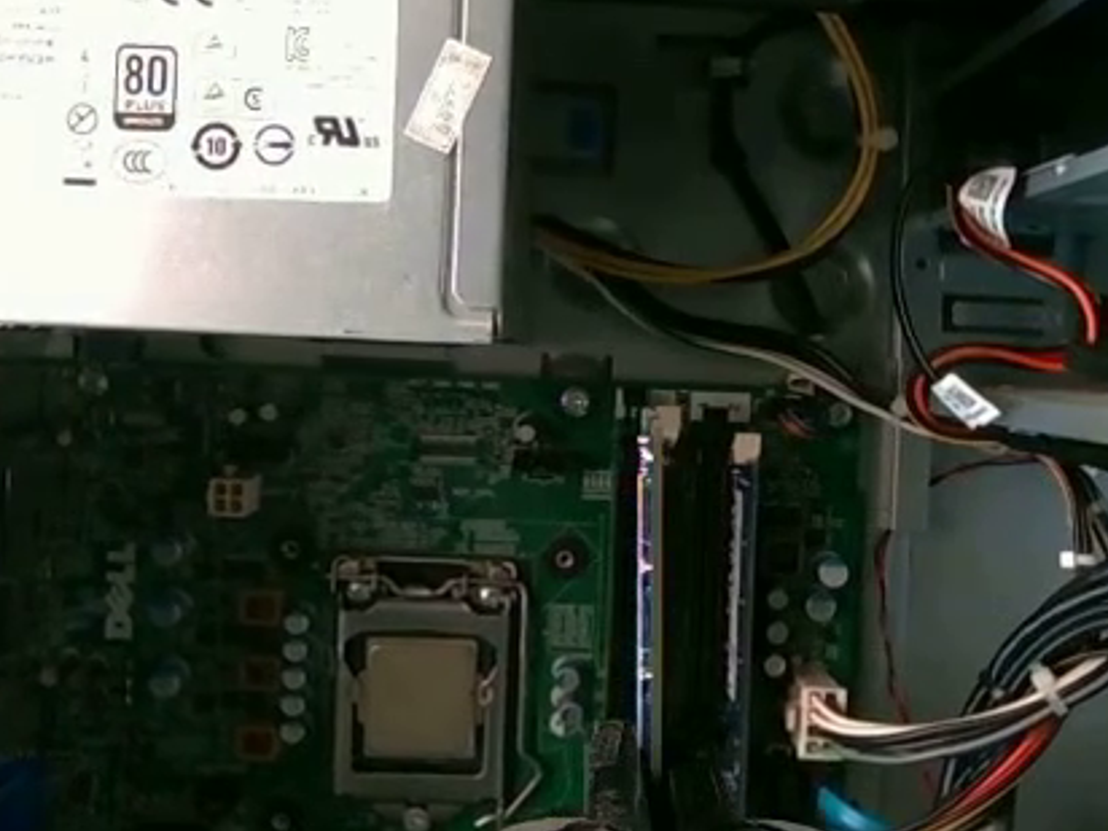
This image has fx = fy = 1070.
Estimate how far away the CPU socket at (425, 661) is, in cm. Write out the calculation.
Real size ≈ 6.5 cm
Opposite edges: (421, 801), (429, 559)
Size in pixels = √((429 − 421)² + (801 − 559)²) = 242 px
Depth = focal length × real size / size in pixels = 1070 × 6.5 / 242 = 28.7 cm
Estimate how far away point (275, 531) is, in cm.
29.1
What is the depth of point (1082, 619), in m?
0.241
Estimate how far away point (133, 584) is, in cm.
29.0
